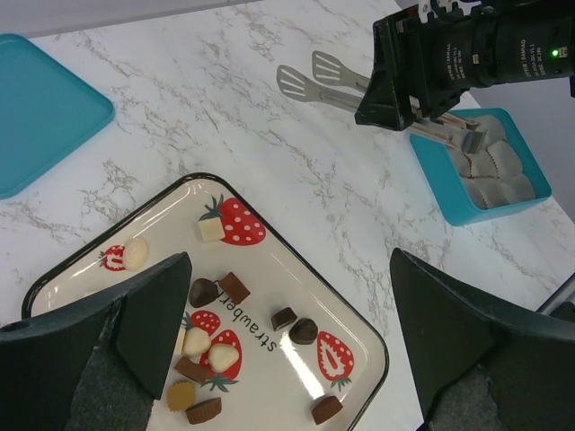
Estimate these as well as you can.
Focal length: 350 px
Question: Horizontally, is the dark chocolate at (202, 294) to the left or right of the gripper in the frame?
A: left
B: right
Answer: A

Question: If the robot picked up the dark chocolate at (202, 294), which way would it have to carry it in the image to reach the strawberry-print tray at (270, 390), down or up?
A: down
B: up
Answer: A

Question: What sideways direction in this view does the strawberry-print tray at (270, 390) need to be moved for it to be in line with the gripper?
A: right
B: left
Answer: A

